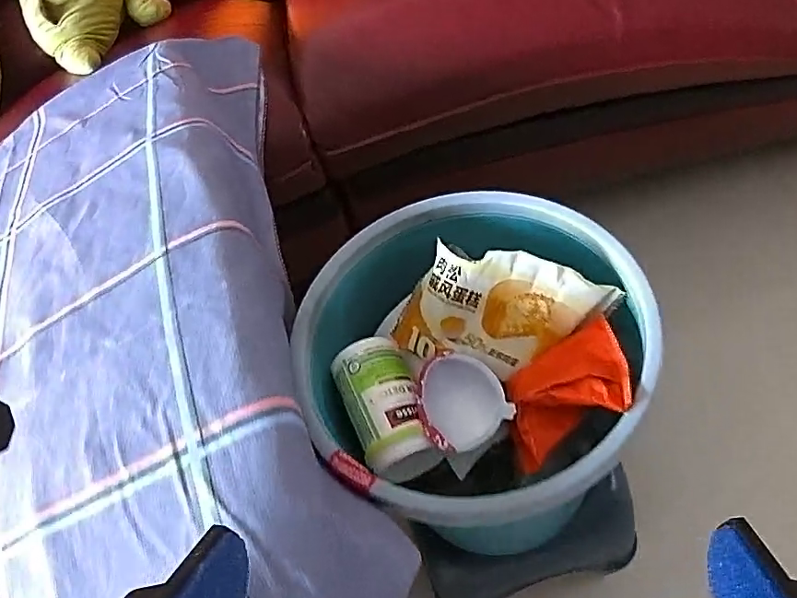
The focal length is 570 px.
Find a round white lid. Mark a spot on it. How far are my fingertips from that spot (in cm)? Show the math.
Where the fingertips would meet: pixel (482, 527), depth: about 12.9 cm
Round white lid: pixel (455, 404), depth: about 35.2 cm
Forward = object depth - fingertip depth = 35.2 - 12.9 = 22.3 cm
Right of the fingertips: about -1.5 cm
Down from the fingertips: about -1.6 cm
Straight-line distance = sqrt(forward^2 + right^2 + down^2) = sqrt(22.3^2 + (-1.5)^2 + (-1.6)^2) = 22.4 cm
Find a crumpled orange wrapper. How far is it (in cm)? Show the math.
Pixel: (575, 384)
Edge pixels: (510, 432), (624, 353)
Size in pixels = sqrt((624 - 510)^2 + (432 - 353)^2) = 139 px
Real size: about 8.2 cm
Depth = focal length * real size / size in pixels = 570 * 8.2 / 139 = 33.6 cm
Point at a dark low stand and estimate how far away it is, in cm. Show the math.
Pixel: (532, 580)
Edge pixels: (427, 576), (634, 520)
Size in pixels = sqrt((634 - 427)^2 + (576 - 520)^2) = 214 px
Real size: about 23.5 cm
Depth = focal length * real size / size in pixels = 570 * 23.5 / 214 = 62.6 cm
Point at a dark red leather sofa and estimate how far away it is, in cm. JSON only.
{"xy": [625, 8], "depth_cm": 58.5}
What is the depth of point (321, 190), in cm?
65.5
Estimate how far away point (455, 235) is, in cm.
41.8
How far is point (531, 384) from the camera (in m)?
0.34
